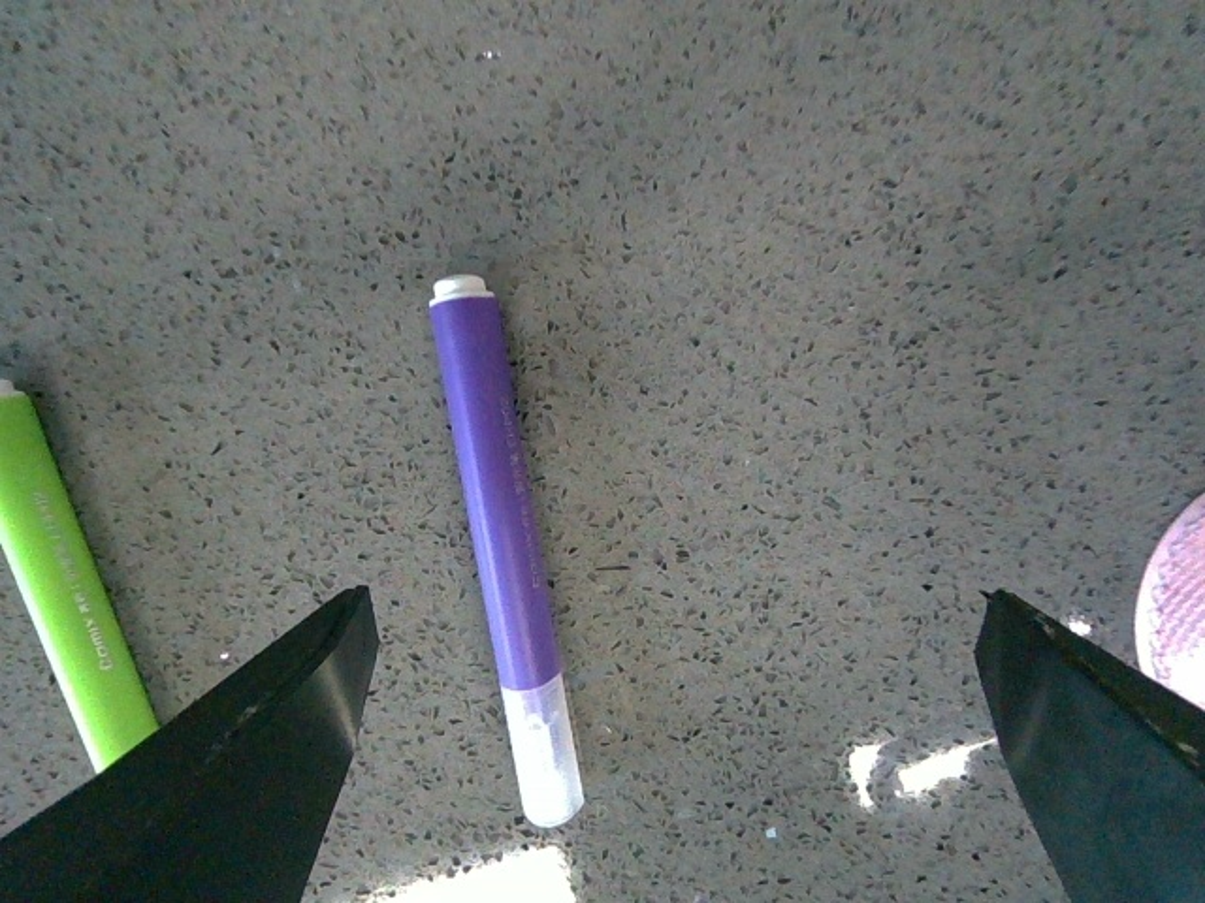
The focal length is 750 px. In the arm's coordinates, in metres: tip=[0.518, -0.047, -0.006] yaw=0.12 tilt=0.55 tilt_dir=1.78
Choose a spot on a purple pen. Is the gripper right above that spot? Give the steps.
Purple pen: pixel (498, 525)
Spot straight below the gripper: (651, 556)
Error right in the picture ≈ -0.035 m
Error up in the picture ≈ 0.007 m
Picture right, in the arm's axes = (cos(yaw), sin(yaw)) = (cos(0.12), sin(0.12)) = (0.993, 0.120)
Picture up, in the arm's axes = (-sin(yaw), cos(yaw)) = (-0.120, 0.993)
Move = error right · picture right + error up · picture up = -0.035 · (0.993, 0.120) + 0.007 · (-0.120, 0.993) = (-0.036, 0.003) m
Goal = tip + move = (0.518, -0.047) + (-0.036, 0.003) = (0.482, -0.044) m
Distance to move = √((-0.036)² + 0.003²) = 0.036 m
Lined up (within 0.02 m)? 0.036 ≥ 0.02, so no
